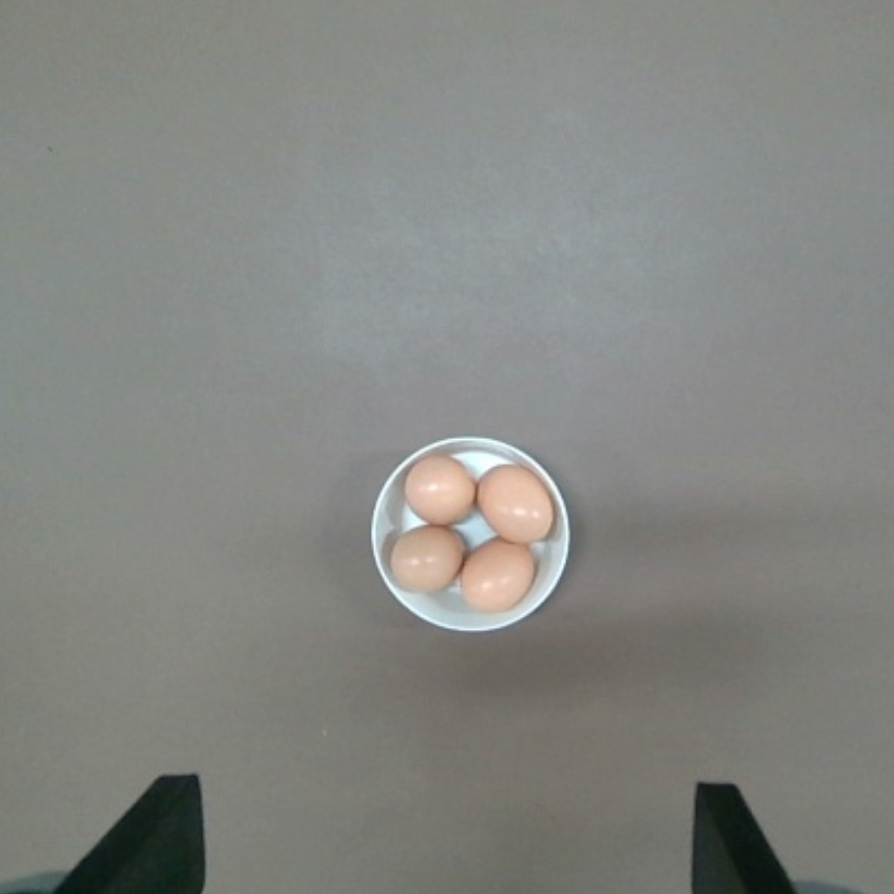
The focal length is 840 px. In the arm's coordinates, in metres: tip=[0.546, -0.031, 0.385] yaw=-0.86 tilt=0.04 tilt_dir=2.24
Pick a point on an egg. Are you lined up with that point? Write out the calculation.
Egg: at (512, 499)
Where the gripper would land: (508, 528)
Error right in the image ≈ 0.003 m
Error up in the image ≈ 0.017 m
Image right, in the arm's axes = (cos(yaw), sin(yaw)) = (cos(-0.86), sin(-0.86)) = (0.652, -0.758)
Image up, in the arm's axes = (-sin(yaw), cos(yaw)) = (0.758, 0.652)
Move = error right × image right + error up × image up = 0.003 × (0.652, -0.758) + 0.017 × (0.758, 0.652) = (0.015, 0.009) m
Goal = tip + move = (0.546, -0.031) + (0.015, 0.009) = (0.561, -0.022) m
Length of the move = √(0.015² + 0.009²) = 0.017 m
Lined up (within 0.02 m)? 0.017 < 0.02, so yes
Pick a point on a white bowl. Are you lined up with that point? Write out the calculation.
White bowl: at (445, 610)
Where the gripper would land: (508, 528)
Error right in the image ≈ -0.039 m
Error up in the image ≈ -0.052 m
Image right, in the arm's axes = (cos(yaw), sin(yaw)) = (cos(-0.86), sin(-0.86)) = (0.652, -0.758)
Image up, in the arm's axes = (-sin(yaw), cos(yaw)) = (0.758, 0.652)
Move = error right × image right + error up × image up = -0.039 × (0.652, -0.758) + (-0.052) × (0.758, 0.652) = (-0.065, -0.004) m
Goal = tip + move = (0.546, -0.031) + (-0.065, -0.004) = (0.481, -0.035) m
Length of the move = √((-0.065)² + (-0.004)²) = 0.065 m
Lined up (within 0.02 m)? 0.065 ≥ 0.02, so no
